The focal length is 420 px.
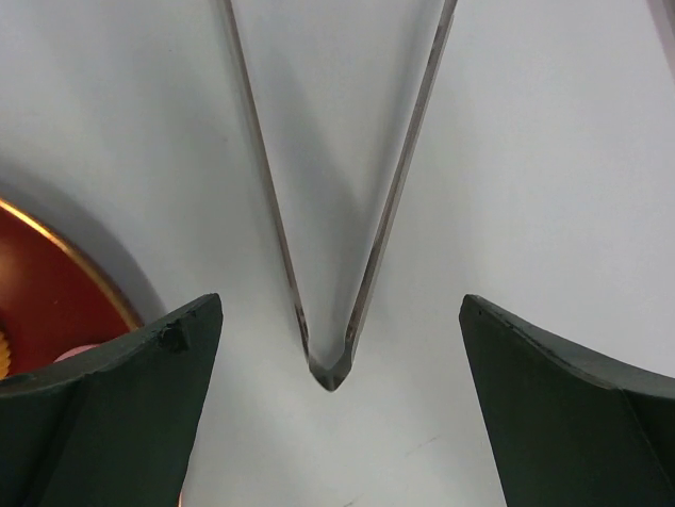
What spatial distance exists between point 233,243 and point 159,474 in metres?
0.130

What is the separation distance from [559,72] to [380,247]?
132 millimetres

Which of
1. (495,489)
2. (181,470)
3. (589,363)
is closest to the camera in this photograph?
(589,363)

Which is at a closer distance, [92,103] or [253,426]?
[92,103]

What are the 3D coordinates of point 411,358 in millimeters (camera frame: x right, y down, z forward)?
(41, 59, 233)

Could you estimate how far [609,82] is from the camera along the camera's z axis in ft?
0.721

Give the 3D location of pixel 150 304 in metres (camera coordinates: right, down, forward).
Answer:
(-0.098, 0.026, 0.218)

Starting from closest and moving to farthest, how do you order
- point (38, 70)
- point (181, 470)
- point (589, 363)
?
point (589, 363), point (181, 470), point (38, 70)

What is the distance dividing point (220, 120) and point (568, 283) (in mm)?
208

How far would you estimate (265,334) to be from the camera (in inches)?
8.86

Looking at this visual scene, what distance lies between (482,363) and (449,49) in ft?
0.531

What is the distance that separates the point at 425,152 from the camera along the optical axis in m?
0.217

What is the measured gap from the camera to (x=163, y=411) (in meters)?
0.105

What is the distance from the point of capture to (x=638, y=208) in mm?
230

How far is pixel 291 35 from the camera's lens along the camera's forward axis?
205 millimetres

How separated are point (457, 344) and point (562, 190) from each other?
0.338ft

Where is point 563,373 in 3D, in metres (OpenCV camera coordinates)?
(0.045, 0.024, 0.081)

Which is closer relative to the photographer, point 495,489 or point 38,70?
point 38,70

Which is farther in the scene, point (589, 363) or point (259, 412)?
point (259, 412)

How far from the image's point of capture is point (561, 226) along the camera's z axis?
0.749 ft

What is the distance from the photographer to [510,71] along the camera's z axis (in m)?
0.215

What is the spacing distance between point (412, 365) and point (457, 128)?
131mm

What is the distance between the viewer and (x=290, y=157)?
0.698 ft
